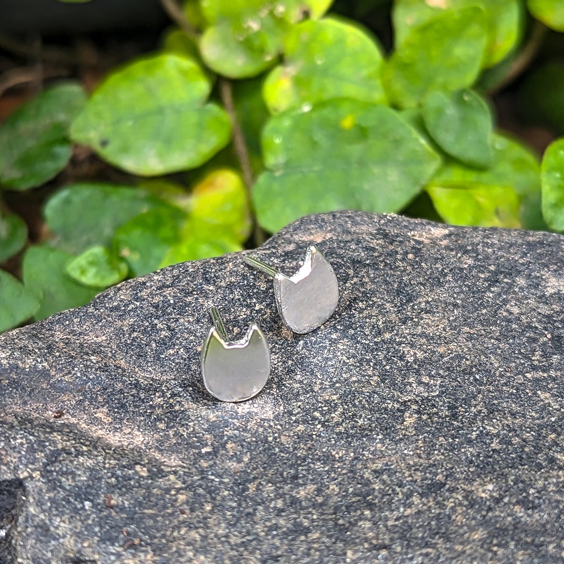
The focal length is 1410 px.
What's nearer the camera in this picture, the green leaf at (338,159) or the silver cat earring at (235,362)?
The silver cat earring, I think.
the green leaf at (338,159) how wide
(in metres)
Around 0.014 metres across.
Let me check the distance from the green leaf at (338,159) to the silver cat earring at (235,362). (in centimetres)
5.0 centimetres or so.
